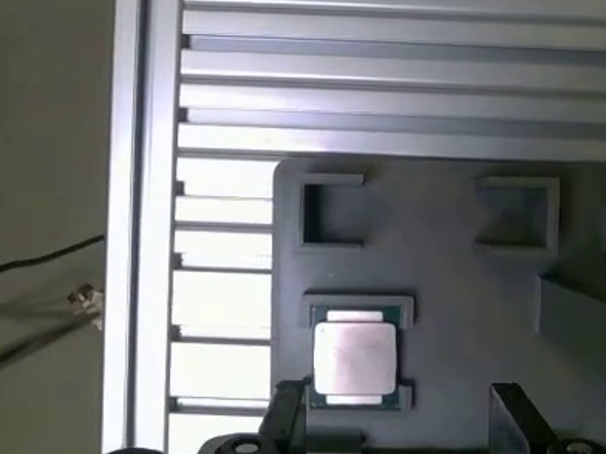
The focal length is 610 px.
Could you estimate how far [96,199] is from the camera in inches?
47.00

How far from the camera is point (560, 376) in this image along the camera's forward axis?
1.055 ft

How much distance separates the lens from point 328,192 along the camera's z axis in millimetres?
325

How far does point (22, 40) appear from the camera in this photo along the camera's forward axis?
3.889 feet

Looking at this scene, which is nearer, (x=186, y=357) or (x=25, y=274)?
(x=186, y=357)

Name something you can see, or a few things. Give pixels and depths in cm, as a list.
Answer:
- ribbed aluminium table [444, 22]: 32.4 cm
- grey plastic fixture tray [459, 301]: 32.3 cm
- cpu [354, 360]: 31.4 cm

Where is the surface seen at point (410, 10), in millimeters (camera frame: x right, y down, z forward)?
(58, -118, 325)

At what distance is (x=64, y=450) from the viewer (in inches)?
48.80

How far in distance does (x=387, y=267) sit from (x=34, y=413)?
1.128m

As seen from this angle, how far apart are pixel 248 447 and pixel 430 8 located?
0.273 m

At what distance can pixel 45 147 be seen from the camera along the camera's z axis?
1192mm

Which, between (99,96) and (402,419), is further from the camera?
(99,96)

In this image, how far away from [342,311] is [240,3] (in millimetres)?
174

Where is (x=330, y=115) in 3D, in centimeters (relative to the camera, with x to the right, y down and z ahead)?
(1.5, -6.1, 33.1)

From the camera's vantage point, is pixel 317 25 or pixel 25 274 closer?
pixel 317 25

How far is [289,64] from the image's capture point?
0.331 metres

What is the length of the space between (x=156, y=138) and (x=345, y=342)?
14.9 centimetres

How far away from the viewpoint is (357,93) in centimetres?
32.9
